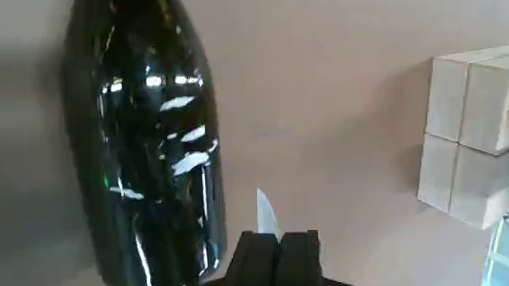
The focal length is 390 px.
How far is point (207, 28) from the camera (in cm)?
28.8
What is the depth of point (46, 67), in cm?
23.3
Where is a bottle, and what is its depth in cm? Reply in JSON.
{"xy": [146, 126], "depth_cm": 20.1}
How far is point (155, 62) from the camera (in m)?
0.202
